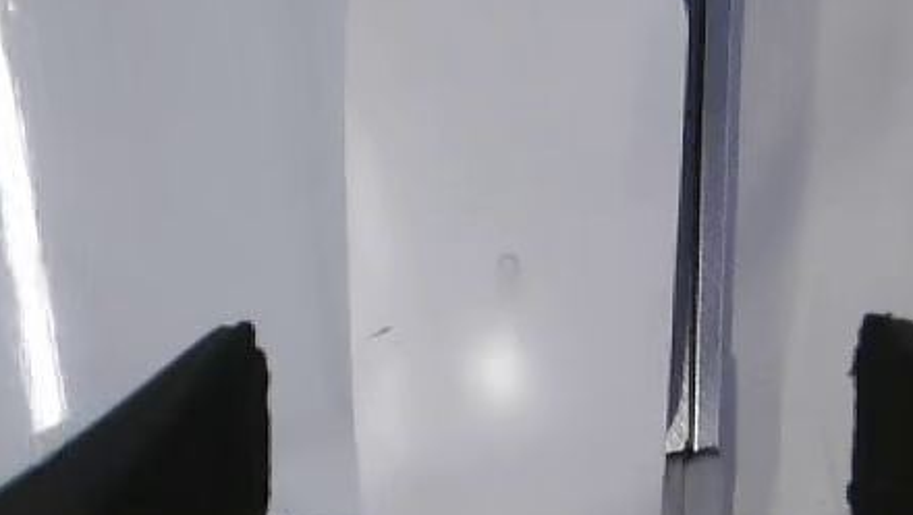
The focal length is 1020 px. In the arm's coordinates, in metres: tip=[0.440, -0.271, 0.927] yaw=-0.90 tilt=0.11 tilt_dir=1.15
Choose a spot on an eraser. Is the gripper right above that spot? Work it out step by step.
Eraser: pixel (515, 262)
Spot straight below the gripper: (568, 185)
Offset right in the picture ≈ -0.010 m
Offset up in the picture ≈ -0.015 m
Picture right, in the arm's axes = (cos(yaw), sin(yaw)) = (cos(-0.90), sin(-0.90)) = (0.622, -0.783)
Picture up, in the arm's axes = (-sin(yaw), cos(yaw)) = (0.783, 0.622)
Move = offset right × picture right + offset up × picture up = -0.010 × (0.622, -0.783) + (-0.015) × (0.783, 0.622) = (-0.018, -0.001) m
Target = tip + move = (0.440, -0.271) + (-0.018, -0.001) = (0.422, -0.272) m
Length of the move = √((-0.018)² + (-0.001)²) = 0.018 m
Lined up (within 0.02 m)? 0.018 < 0.02, so yes
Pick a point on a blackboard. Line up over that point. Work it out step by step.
Blackboard: pixel (146, 125)
Spot straight below the gripper: (568, 185)
Offset right in the picture ≈ -0.096 m
Offset up in the picture ≈ 0.000 m
Picture right, in the arm's axes = (cos(yaw), sin(yaw)) = (cos(-0.90), sin(-0.90)) = (0.622, -0.783)
Picture up, in the arm's axes = (-sin(yaw), cos(yaw)) = (0.783, 0.622)
Move = offset right × picture right + offset up × picture up = -0.096 × (0.622, -0.783) + 0.000 × (0.783, 0.622) = (-0.060, 0.075) m
Target = tip + move = (0.440, -0.271) + (-0.060, 0.075) = (0.380, -0.196) m
Length of the move = √((-0.060)² + 0.075²) = 0.096 m
Already lined up (within 0.02 m)? 0.096 ≥ 0.02, so no
